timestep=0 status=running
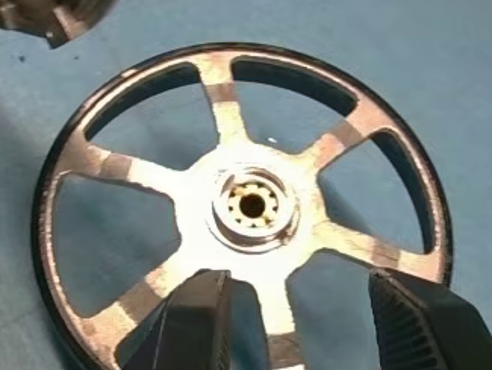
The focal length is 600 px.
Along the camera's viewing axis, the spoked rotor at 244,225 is 11.6cm out.
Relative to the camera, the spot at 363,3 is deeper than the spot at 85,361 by 12.1cm.
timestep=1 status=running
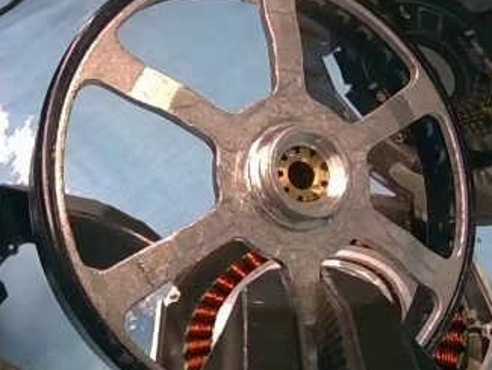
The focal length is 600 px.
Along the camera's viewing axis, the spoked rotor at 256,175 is 9.9cm out.
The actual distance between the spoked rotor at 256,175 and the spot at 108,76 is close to 2.8cm.
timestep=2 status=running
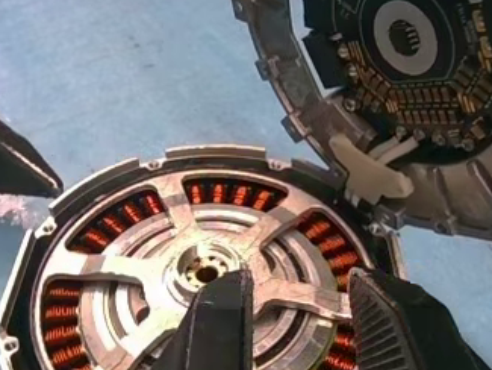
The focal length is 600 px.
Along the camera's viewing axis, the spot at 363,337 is 9.0cm out.
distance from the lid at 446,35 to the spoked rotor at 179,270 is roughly 8.0cm
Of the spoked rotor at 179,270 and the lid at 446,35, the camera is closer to the lid.
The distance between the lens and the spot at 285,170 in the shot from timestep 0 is 12.4cm.
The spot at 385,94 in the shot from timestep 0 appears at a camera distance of 20.3cm.
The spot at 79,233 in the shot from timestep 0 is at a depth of 13.5cm.
